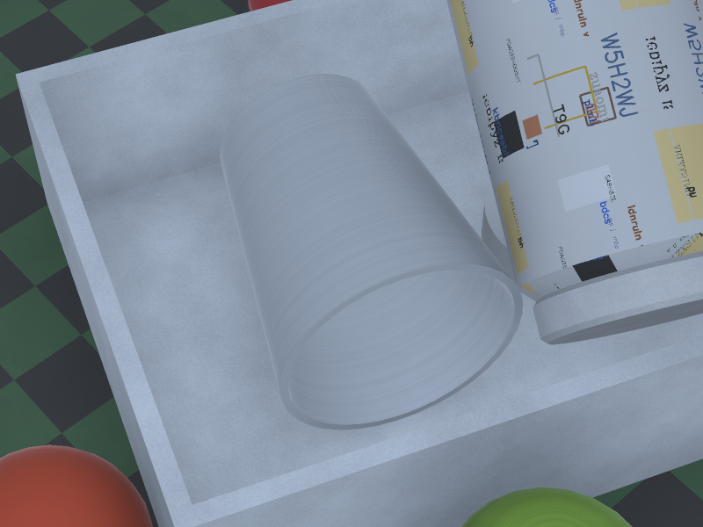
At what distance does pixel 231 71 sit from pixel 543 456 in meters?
0.198

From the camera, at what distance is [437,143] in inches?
25.80

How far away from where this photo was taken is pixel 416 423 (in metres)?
0.574

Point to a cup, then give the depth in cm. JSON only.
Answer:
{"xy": [350, 240], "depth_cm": 51.7}

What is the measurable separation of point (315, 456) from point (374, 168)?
107 mm

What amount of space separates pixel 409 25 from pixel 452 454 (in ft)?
0.669

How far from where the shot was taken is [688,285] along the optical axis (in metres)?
0.495

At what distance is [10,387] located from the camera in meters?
0.587

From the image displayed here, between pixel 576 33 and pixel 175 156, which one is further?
pixel 175 156

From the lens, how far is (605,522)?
1.595 feet

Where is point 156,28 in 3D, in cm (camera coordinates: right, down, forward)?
(-8.6, -10.4, 70.0)

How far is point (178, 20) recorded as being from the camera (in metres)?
0.703

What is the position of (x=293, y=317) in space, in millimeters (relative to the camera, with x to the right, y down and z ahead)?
(-19, 18, 517)

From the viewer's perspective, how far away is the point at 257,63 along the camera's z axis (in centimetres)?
61.3

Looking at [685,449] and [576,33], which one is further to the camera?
[685,449]

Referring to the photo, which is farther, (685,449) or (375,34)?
(375,34)

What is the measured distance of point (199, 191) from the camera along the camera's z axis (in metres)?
0.640
